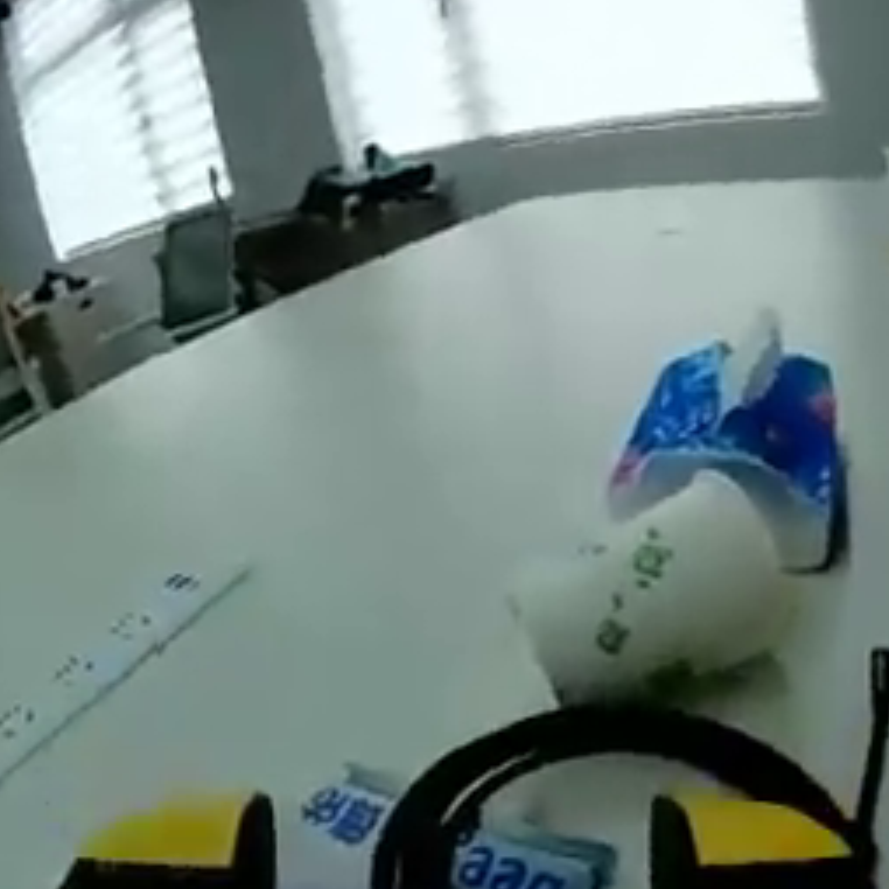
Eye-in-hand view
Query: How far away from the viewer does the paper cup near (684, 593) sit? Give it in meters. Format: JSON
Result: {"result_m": 0.228}
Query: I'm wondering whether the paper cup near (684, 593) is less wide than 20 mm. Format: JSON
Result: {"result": false}
